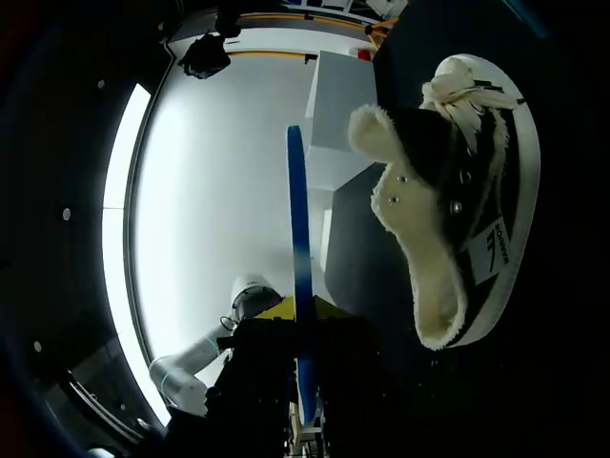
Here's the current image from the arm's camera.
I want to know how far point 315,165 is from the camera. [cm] 45.7
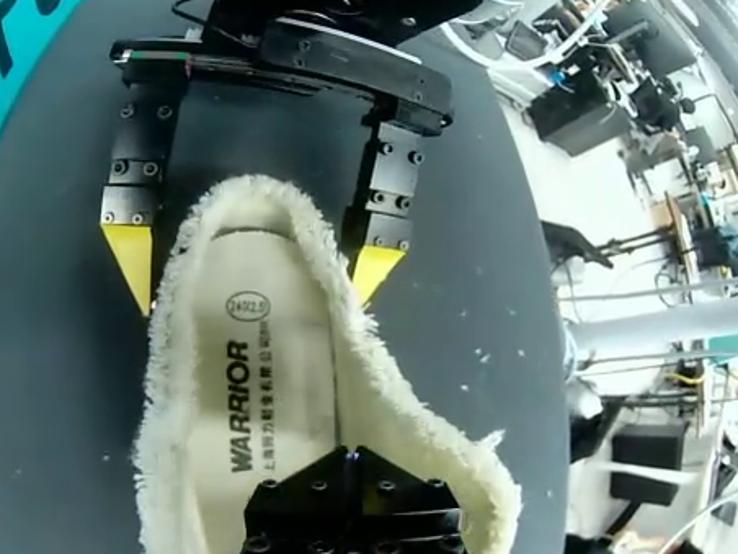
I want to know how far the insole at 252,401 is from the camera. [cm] 11.9
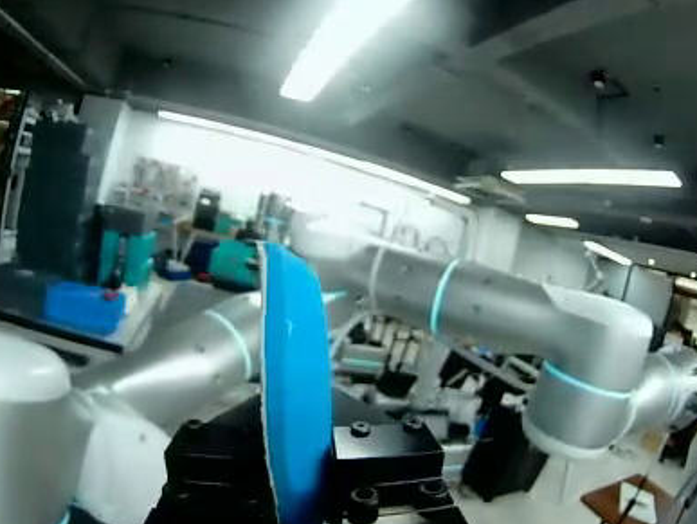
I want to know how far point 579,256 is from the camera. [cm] 561.7
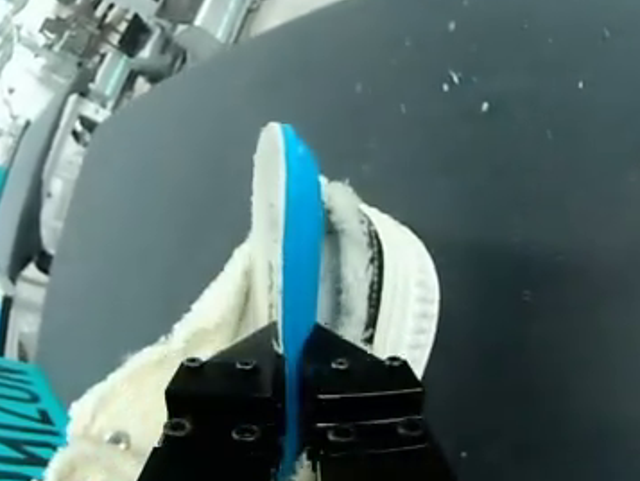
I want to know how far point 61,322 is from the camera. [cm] 39.1
